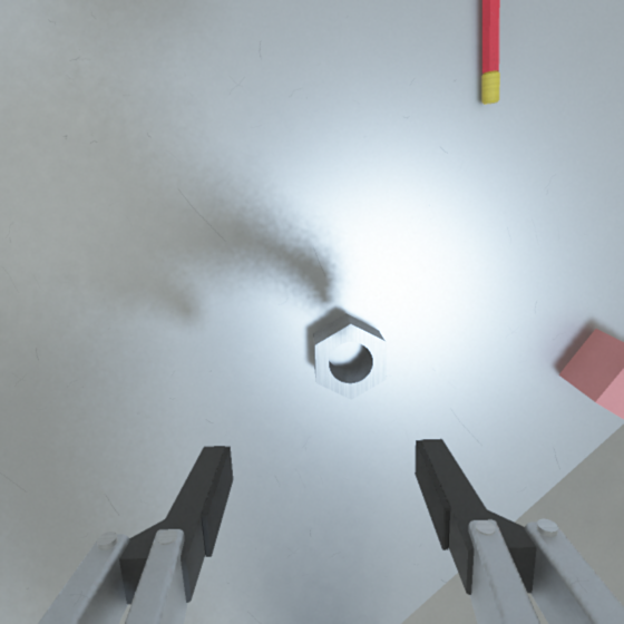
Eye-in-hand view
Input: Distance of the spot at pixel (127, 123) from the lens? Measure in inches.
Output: 8.9 inches
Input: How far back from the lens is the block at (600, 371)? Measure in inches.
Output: 10.0 inches
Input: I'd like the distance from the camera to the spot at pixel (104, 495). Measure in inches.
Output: 11.3 inches
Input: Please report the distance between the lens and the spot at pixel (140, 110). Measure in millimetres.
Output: 226 millimetres
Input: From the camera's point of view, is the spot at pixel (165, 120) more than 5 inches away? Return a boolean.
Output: true
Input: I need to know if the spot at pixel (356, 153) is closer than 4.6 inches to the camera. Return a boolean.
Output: false
